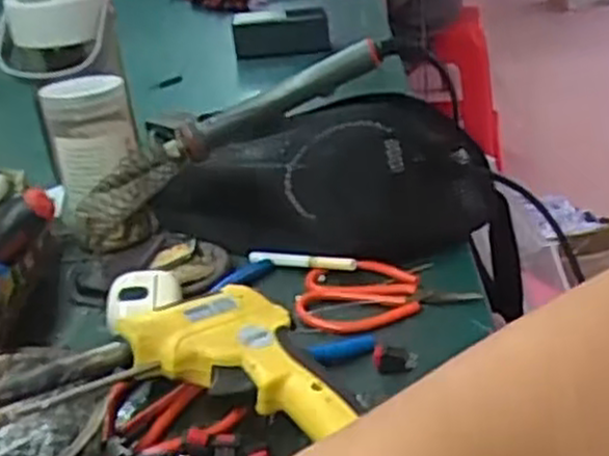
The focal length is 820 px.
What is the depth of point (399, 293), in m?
0.533
